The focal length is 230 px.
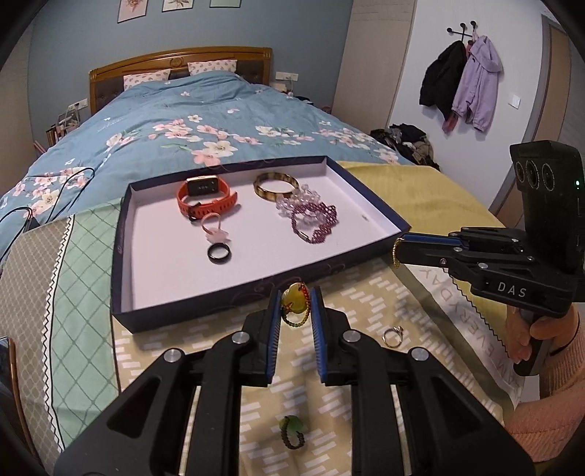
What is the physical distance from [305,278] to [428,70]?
6.185ft

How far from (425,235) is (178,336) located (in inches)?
8.11

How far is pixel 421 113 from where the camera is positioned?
1426mm

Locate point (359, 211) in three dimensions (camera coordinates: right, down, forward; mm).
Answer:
(90, -35, 299)

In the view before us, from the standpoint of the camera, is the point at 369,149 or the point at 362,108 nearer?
the point at 369,149

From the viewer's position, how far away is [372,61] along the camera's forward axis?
5.370 ft

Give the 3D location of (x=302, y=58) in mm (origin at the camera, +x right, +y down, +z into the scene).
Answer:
(87, -1898, 1848)

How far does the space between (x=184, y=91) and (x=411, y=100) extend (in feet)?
5.969

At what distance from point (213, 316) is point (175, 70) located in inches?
84.85

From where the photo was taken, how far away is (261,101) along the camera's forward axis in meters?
1.205

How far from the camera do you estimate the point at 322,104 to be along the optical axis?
235.8cm

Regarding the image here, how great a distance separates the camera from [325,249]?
23.4 cm

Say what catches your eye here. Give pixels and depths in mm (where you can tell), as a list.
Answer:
- amber bangle [274, 186]
- dark shallow box [372, 209]: 286 mm
- beaded band [294, 302]
- pink ring [216, 231]
- orange watch [207, 200]
- silver ring [392, 335]

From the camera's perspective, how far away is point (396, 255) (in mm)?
162

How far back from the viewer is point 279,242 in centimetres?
23.1

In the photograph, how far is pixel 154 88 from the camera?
1.213 m

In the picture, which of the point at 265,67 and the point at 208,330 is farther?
the point at 265,67

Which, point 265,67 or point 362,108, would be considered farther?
point 362,108
